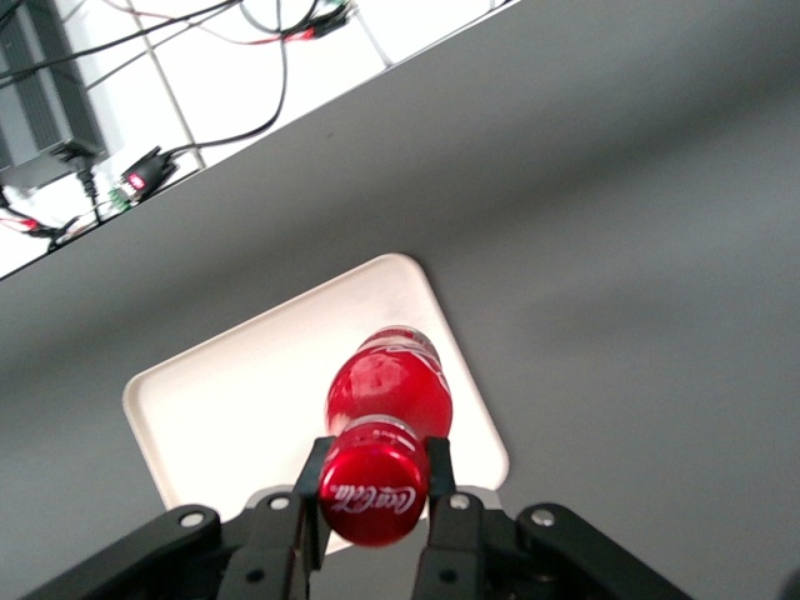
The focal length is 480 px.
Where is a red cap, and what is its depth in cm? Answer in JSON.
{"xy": [373, 478], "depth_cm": 12.2}
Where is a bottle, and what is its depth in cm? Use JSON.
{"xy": [390, 403], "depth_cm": 16.7}
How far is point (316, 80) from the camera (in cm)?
51.0
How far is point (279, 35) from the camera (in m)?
0.52
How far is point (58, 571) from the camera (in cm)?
56.3
